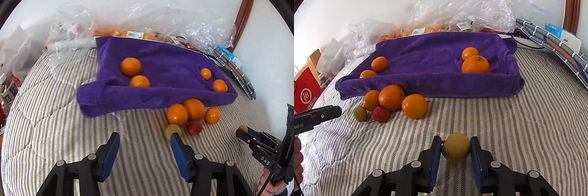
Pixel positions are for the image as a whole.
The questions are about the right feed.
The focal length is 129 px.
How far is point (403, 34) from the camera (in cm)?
40.1
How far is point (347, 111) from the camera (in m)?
0.19
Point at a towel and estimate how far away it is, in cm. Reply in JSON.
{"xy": [432, 57], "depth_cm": 27.2}
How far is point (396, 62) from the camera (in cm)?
27.8
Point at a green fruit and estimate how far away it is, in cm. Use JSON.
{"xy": [455, 146], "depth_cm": 10.8}
